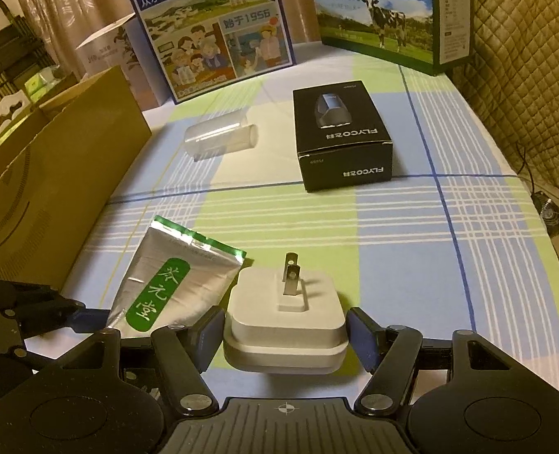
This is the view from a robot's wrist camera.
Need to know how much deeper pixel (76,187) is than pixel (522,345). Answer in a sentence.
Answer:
From the camera, pixel (76,187) is more distant than pixel (522,345) by 15.5 cm.
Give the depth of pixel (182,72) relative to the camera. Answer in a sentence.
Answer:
Looking through the camera, pixel (182,72) is about 45.5 cm away.
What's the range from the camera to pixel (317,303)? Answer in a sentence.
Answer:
By my estimate, pixel (317,303) is 12.9 cm from the camera.
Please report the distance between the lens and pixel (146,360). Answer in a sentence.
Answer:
From the lens, pixel (146,360) is about 8.2 cm away.
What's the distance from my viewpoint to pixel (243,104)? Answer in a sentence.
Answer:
In camera coordinates, pixel (243,104) has a depth of 42.9 cm.
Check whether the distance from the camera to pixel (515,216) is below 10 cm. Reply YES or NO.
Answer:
NO
